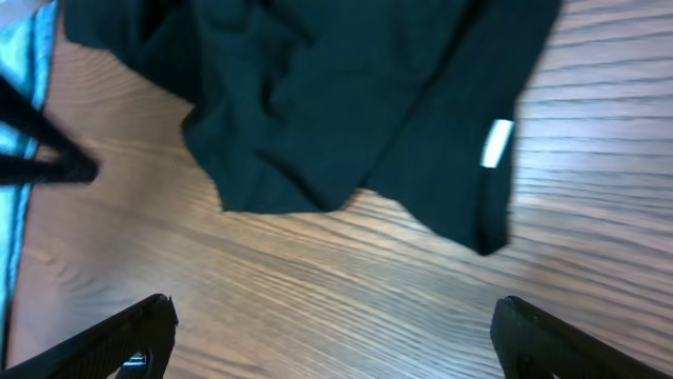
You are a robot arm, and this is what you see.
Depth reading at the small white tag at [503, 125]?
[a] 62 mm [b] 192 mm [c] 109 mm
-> b
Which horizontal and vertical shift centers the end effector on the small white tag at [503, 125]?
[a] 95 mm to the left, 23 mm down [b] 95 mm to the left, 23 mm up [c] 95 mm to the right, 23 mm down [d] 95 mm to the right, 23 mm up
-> d
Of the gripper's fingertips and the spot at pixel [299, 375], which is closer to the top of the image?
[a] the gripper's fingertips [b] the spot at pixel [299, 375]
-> a
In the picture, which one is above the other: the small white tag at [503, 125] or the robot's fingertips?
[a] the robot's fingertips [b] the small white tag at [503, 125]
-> b
